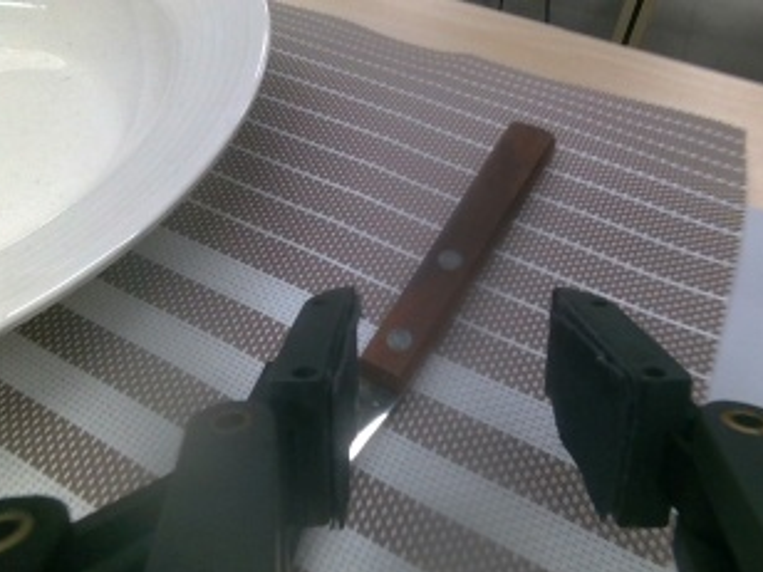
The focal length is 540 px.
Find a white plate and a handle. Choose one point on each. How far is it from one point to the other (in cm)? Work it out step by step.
White plate: at (65, 105), depth: about 17.6 cm
Handle: at (414, 325), depth: about 13.1 cm
Gap across the image: about 13.4 cm
Depth gap = 17.6 - 13.1 = 4.5 cm
Straight-line distance = sqrt(gap across the image^2 + depth gap^2) = sqrt(13.4^2 + 4.5^2) = 14.1 cm
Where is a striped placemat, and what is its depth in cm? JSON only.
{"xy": [50, 414], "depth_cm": 12.4}
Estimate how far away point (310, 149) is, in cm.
17.5
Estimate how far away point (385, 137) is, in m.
0.181
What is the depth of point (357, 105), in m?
0.191
